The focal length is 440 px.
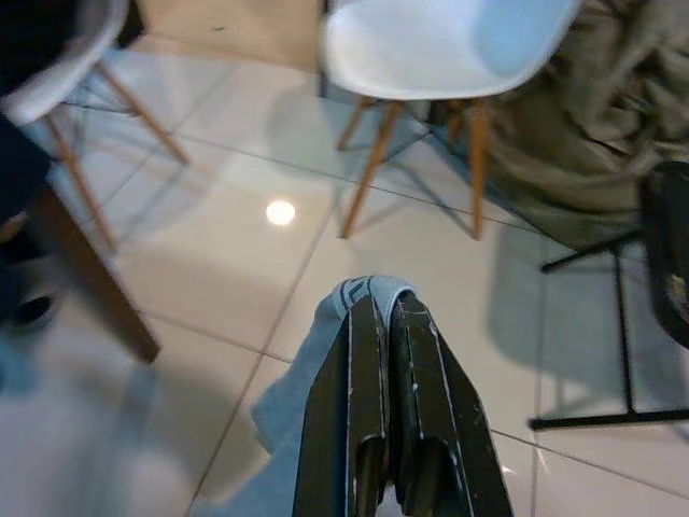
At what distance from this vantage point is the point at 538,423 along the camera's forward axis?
84.6 cm

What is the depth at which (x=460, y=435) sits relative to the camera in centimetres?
6.7

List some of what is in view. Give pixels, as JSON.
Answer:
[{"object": "grey cloth", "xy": [332, 327]}]

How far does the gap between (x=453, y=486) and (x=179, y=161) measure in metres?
1.26

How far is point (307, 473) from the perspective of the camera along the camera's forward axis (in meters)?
0.06

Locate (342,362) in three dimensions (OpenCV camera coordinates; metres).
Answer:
(-0.001, 0.019, 0.079)

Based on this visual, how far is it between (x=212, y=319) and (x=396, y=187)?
59.0 cm

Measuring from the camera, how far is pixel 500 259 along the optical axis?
107.3cm

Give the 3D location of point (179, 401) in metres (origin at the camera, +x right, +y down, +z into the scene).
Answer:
(-0.318, 0.273, 0.827)

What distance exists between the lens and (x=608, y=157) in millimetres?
902

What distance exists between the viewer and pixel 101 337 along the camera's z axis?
0.88 meters

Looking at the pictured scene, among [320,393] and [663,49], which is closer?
[320,393]

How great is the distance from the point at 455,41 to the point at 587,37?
26.0 centimetres

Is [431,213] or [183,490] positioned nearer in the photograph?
[183,490]

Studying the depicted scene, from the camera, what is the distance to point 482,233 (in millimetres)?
1116

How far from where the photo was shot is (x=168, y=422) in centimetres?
80.7

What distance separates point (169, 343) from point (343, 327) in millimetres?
890
